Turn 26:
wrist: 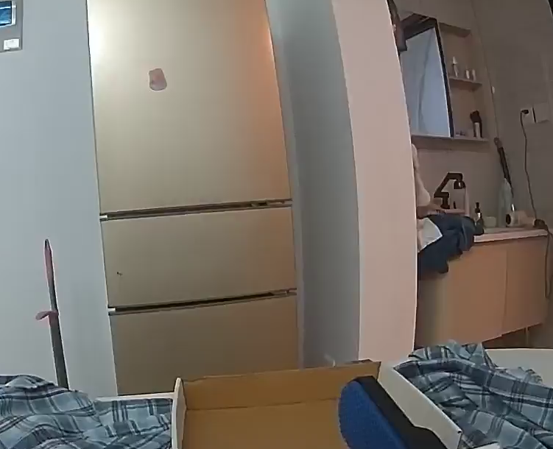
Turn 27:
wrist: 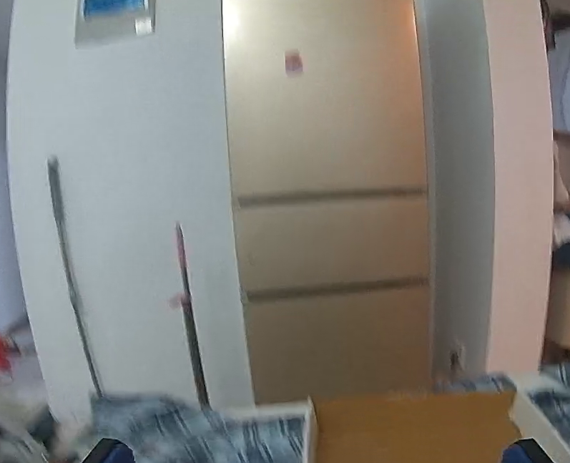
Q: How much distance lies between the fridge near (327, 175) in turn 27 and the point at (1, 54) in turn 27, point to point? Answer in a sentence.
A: The distance of the fridge near (327, 175) in turn 27 from the point at (1, 54) in turn 27 is about 3.4 metres.
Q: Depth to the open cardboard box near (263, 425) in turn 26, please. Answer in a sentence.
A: Looking through the camera, the open cardboard box near (263, 425) in turn 26 is about 0.4 metres away.
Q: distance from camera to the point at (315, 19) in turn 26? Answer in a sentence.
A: The depth at the point at (315, 19) in turn 26 is 1.5 metres.
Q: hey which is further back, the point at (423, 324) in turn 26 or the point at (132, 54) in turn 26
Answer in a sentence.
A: As for the point at (423, 324) in turn 26 and the point at (132, 54) in turn 26, the farther away is the point at (423, 324) in turn 26.
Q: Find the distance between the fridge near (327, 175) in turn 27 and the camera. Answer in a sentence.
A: The camera sees the fridge near (327, 175) in turn 27 at a depth of 1.1 metres.
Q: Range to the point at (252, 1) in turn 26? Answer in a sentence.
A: From where the picture was taken, the point at (252, 1) in turn 26 is about 1.2 metres away.
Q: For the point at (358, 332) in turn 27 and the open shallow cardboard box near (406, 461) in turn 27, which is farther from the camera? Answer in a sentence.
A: Of the point at (358, 332) in turn 27 and the open shallow cardboard box near (406, 461) in turn 27, the one sitting further away is the point at (358, 332) in turn 27.
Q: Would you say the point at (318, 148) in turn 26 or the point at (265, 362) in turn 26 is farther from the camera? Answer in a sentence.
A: Of the two, the point at (318, 148) in turn 26 and the point at (265, 362) in turn 26, the farther is the point at (318, 148) in turn 26.
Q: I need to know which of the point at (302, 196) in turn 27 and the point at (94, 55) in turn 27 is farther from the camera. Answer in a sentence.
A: Depth comparison of the point at (302, 196) in turn 27 and the point at (94, 55) in turn 27: the farther is the point at (94, 55) in turn 27.
